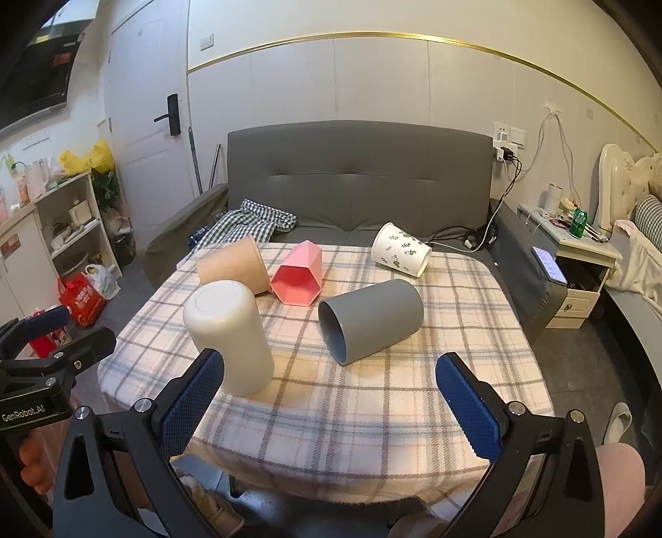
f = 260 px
<question>To get the white paper cup at (398, 251) over to the plaid cloth at (368, 430), would it have to move closer to the camera or farther from the camera?</question>
<answer>closer</answer>
<question>left or right: which way does the brown cup at (240, 262) go to reach the grey cup at (362, 322)?</question>
<answer>right</answer>
<question>In the wrist camera image, does the pink hexagonal cup at (297, 279) need to be moved right or left to be at the white paper cup at (398, 251)?</question>
<answer>right</answer>
<question>In terms of the image's left and right, which way does the brown cup at (240, 262) go to reach the plaid cloth at (368, 430)?</question>
<answer>right</answer>
